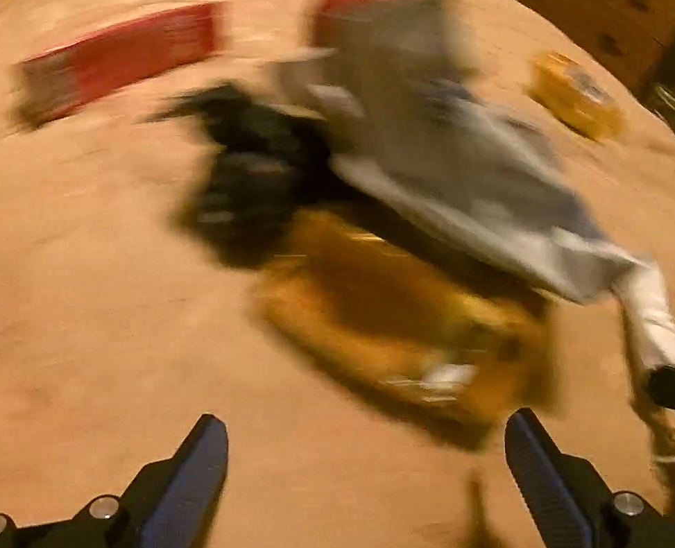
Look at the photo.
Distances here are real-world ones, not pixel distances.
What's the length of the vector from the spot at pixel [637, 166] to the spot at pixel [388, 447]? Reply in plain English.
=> That's roughly 33.4 centimetres.
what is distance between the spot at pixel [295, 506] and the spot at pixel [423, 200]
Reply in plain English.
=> About 10.0 centimetres, straight-line.
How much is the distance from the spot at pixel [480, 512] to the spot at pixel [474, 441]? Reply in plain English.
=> Just about 2.4 centimetres.
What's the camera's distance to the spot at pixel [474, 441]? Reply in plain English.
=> Close to 12.8 centimetres.
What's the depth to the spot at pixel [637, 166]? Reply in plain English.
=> 29.5 centimetres from the camera.
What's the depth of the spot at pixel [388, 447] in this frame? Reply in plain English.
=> Around 12.2 centimetres.
